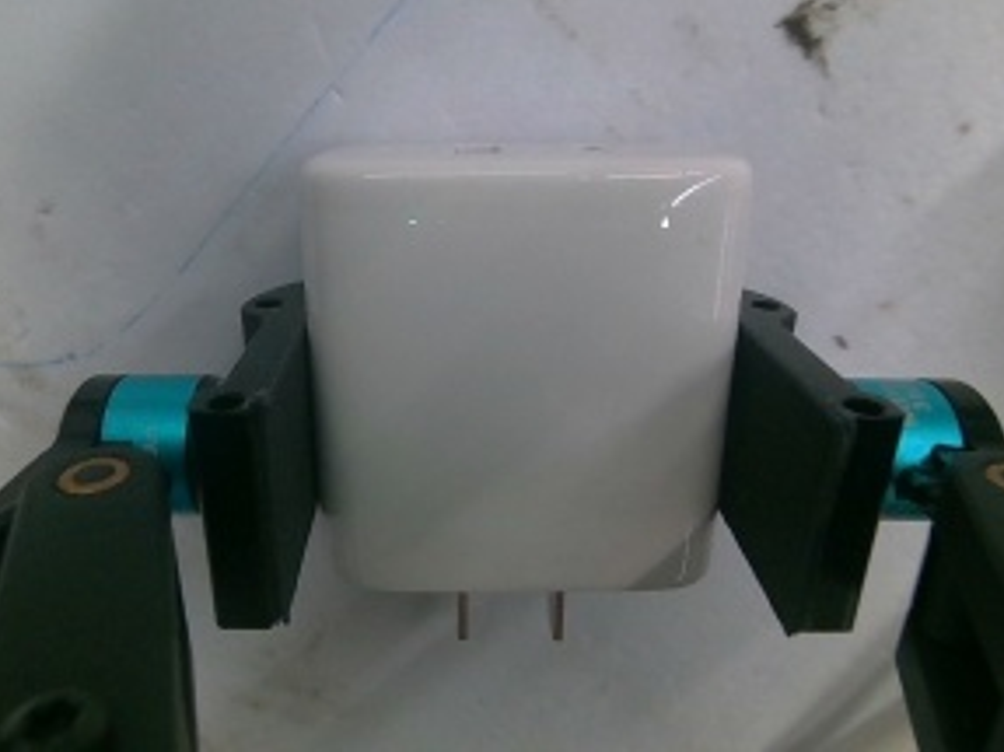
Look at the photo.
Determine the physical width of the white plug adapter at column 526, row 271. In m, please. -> About 0.040 m.
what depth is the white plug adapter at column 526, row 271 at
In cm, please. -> Roughly 6.9 cm from the viewpoint.
